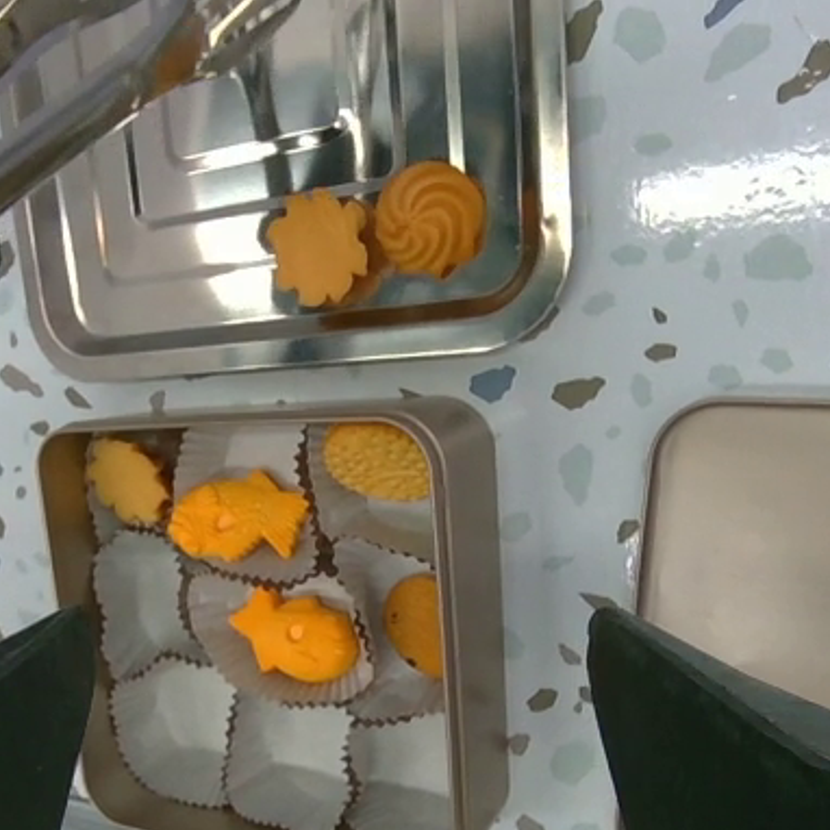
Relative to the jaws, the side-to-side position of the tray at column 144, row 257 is 9.1cm to the left.
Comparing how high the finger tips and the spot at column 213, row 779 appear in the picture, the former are higher.
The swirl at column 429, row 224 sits 20.6cm from the gripper's fingertips.
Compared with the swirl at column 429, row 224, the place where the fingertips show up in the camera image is lower.
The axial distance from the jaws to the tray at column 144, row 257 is 25.7cm.
